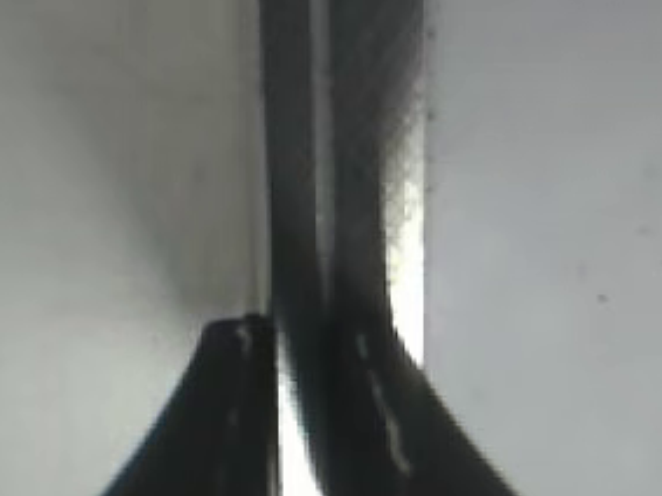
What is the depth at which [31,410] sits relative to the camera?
0.430 feet

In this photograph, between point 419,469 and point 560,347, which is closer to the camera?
point 419,469

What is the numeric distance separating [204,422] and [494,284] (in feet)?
0.139

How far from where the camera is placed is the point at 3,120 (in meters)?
0.114

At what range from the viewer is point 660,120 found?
4.63 inches

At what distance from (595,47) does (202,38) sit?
39 mm

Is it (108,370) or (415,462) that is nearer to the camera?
(415,462)

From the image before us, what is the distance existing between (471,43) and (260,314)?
3.6 cm

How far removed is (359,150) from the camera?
0.381 feet

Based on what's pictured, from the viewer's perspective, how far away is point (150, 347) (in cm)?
12.7

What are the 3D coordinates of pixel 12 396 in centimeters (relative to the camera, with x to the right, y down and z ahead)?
(-3.6, 1.7, 13.0)

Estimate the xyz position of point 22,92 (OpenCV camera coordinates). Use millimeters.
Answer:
(-31, -15, 113)

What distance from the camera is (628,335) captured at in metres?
0.130

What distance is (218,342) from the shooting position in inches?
4.39

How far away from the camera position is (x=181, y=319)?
0.126 metres

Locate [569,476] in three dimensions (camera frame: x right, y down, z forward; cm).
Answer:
(2.7, 2.6, 13.9)

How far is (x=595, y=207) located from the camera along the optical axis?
12.2 cm

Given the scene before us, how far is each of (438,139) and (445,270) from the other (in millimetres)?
15

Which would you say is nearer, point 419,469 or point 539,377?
point 419,469

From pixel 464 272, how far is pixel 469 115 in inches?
0.71

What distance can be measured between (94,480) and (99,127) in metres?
0.044
